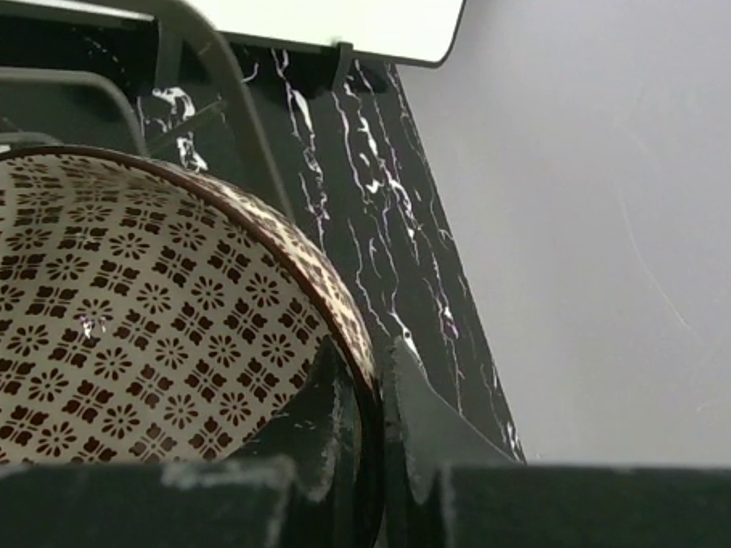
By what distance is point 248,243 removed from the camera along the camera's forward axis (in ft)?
0.498

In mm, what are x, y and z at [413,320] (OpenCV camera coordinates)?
(35, 33, 451)

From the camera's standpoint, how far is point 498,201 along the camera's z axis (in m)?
0.557

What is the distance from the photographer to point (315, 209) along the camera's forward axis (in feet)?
1.273

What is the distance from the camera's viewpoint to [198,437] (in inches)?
6.76

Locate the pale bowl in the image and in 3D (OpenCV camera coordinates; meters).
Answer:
[102,314], at (-0.069, 0.011, 0.166)

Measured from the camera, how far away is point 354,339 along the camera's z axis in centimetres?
12.2

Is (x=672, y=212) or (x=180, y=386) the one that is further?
(x=672, y=212)

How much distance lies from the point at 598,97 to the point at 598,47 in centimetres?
3.8

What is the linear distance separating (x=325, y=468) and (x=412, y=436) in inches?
0.59

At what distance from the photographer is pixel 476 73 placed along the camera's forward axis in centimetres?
54.2

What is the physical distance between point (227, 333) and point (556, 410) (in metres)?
0.475

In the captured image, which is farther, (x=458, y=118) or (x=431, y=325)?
(x=458, y=118)

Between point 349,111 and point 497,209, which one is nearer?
point 349,111

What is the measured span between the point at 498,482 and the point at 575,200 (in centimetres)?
52.2

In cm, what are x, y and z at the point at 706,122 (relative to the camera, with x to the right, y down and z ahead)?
(25.6, -11.3, 46.3)

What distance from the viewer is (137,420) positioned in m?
0.172

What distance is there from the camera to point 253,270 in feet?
0.509
